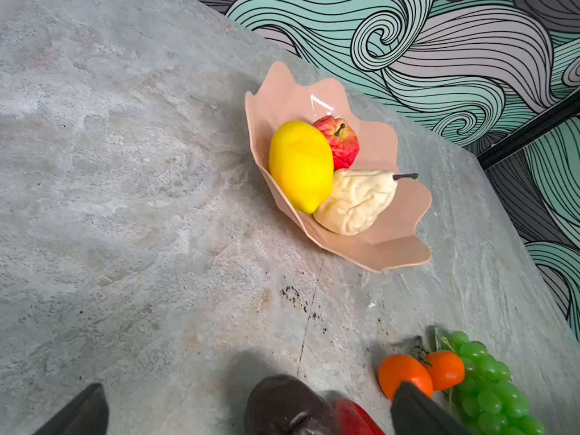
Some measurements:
Width across the lemon located at (299, 156), please. (Unit: mm) Number only. 59
Which has the larger distance to the camera, the red apple located at (334, 128) or the lemon located at (299, 156)? red apple
What's the depth of the fruit bowl located at (388, 247) in this frame, in mm? Number only. 328
Estimate how far the fruit bowl located at (388, 247) lies from the red apple located at (334, 128) in the physical scene. (Unit: mm) Number only. 134
